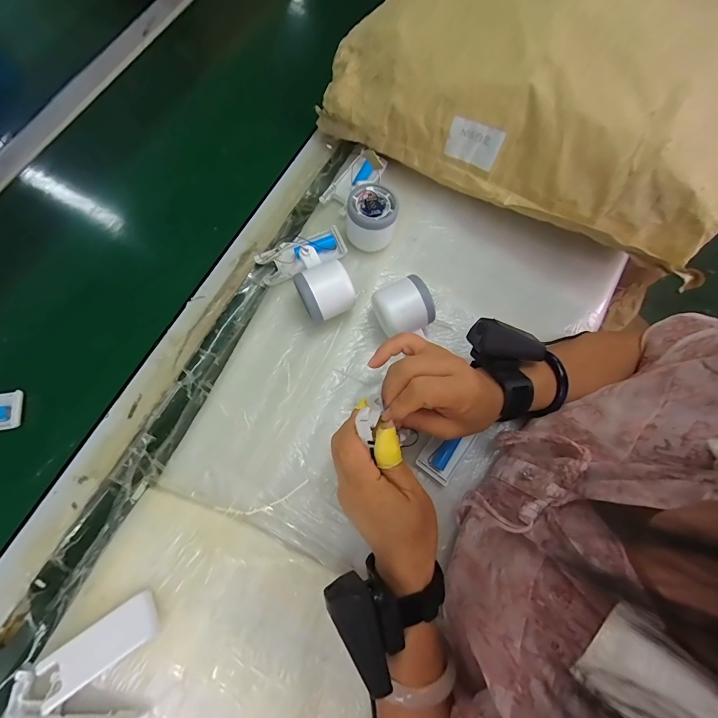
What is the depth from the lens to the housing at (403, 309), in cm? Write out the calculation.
Edges: (399, 279), (423, 335)
Real size across the line of sight ~ 6.7 cm
Size in the image = sqrt((423 - 399)**2 + (335 - 279)**2) = 61 px
Focal length ~ 350 px
Depth = focal length * real size / size in the image = 350 * 6.7 / 61 = 38.4 cm
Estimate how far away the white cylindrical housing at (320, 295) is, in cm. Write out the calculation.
Edges: (314, 266), (338, 315)
Real size across the line of sight ~ 6.2 cm
Size in the image = sqrt((338 - 314)**2 + (315 - 266)**2) = 55 px
Depth = focal length * real size / size in the image = 350 * 6.2 / 55 = 39.5 cm
